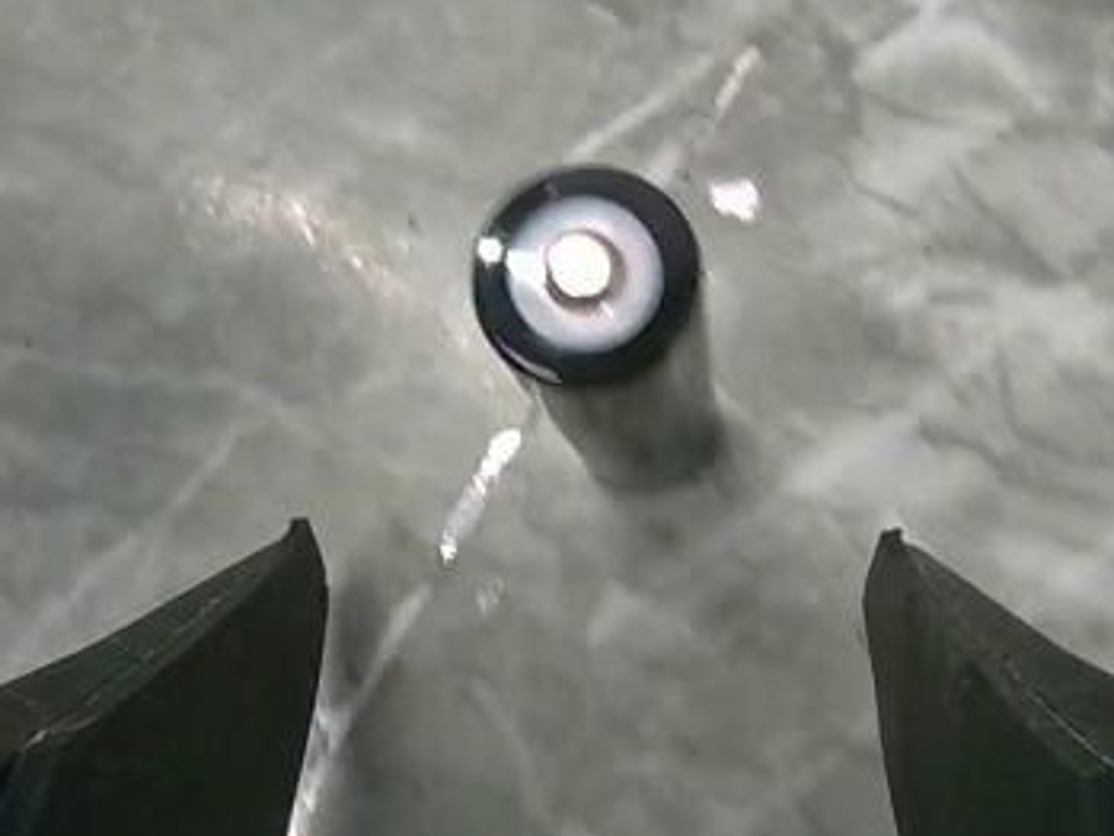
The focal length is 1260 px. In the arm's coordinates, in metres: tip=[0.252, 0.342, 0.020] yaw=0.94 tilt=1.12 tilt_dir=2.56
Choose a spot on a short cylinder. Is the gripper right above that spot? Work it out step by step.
Short cylinder: pixel (588, 266)
Spot straight below the gripper: (603, 582)
Error right in the image ≈ 0.008 m
Error up in the image ≈ 0.017 m
Image right, in the arm's axes = (cos(yaw), sin(yaw)) = (cos(0.94), sin(0.94)) = (0.590, 0.808)
Image up, in the arm's axes = (-sin(yaw), cos(yaw)) = (-0.808, 0.590)
Move = error right × image right + error up × image up = 0.008 × (0.590, 0.808) + 0.017 × (-0.808, 0.590) = (-0.009, 0.016) m
New position = tip + move = (0.252, 0.342) + (-0.009, 0.016) = (0.243, 0.358) m
Length of the move = √((-0.009)² + 0.016²) = 0.018 m
Lined up (within 0.02 m)? 0.018 < 0.02, so yes
